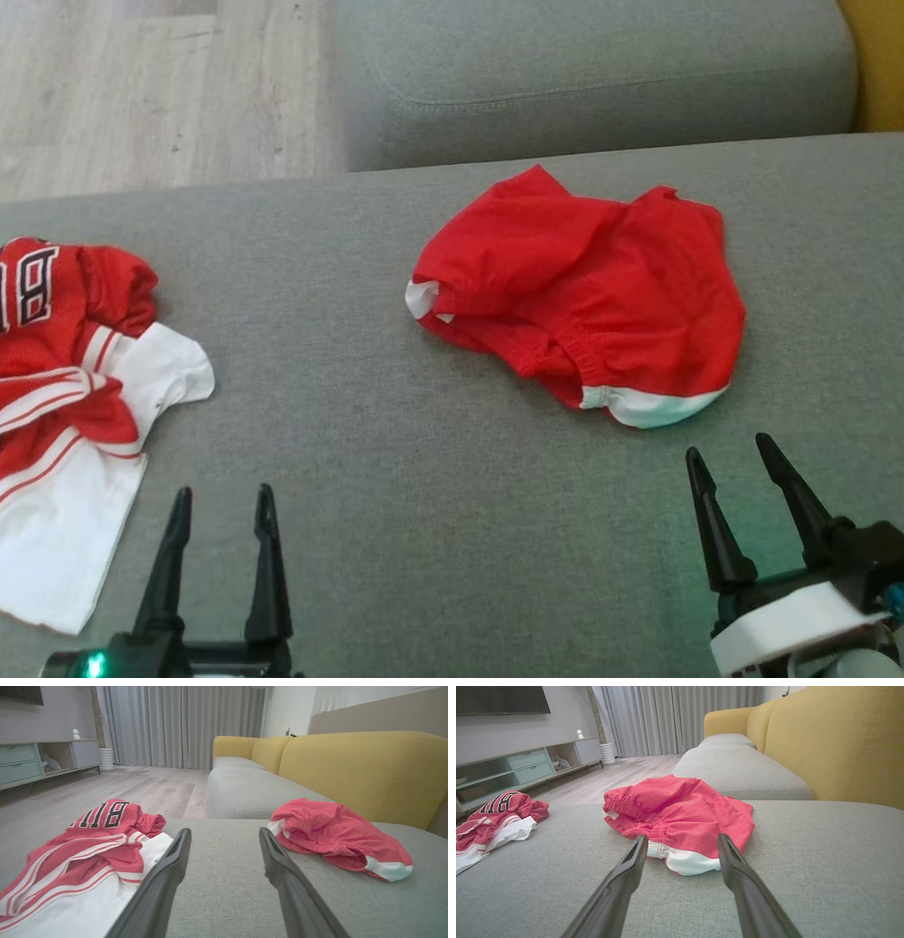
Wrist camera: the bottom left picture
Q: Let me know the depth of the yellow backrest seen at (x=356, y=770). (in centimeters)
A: Depth: 76.4 centimeters.
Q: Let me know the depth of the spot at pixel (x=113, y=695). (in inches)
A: It's about 118.4 inches away.
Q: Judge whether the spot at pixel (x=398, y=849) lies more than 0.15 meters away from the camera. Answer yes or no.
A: Yes
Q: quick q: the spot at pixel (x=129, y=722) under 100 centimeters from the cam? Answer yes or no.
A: No
